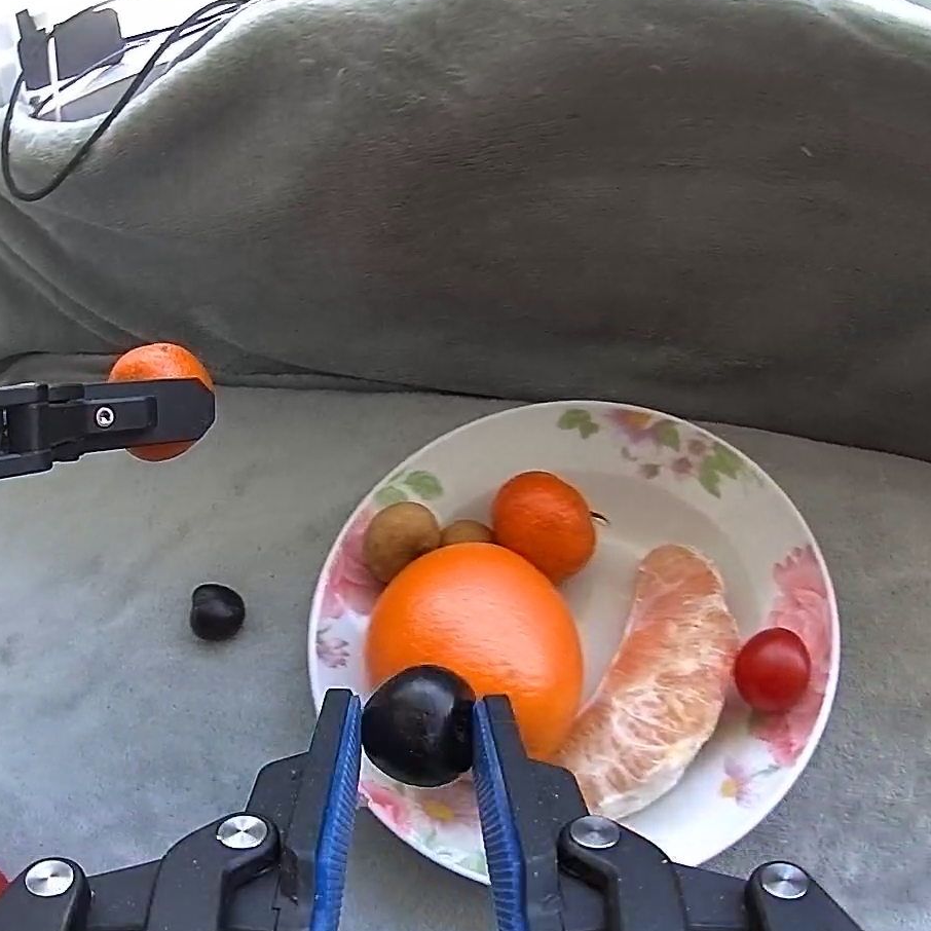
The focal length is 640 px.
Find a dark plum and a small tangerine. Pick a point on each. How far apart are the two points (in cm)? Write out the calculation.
Dark plum: at (418, 725), depth ≈ 11.8 cm
Small tangerine: at (545, 522), depth ≈ 20.8 cm
Offset in the image plane ≈ 6.1 cm
Depth offset = 20.8 - 11.8 = 9.0 cm
Distance = √(offset in the image plane² + depth offset²) = √(6.1² + 9.0²) = 10.9 cm
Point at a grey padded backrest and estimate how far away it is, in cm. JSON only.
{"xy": [560, 191], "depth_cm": 19.4}
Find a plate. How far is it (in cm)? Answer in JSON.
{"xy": [796, 520], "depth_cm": 19.4}
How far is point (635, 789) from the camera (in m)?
0.160
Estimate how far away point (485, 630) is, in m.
0.165
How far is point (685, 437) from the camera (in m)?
0.225
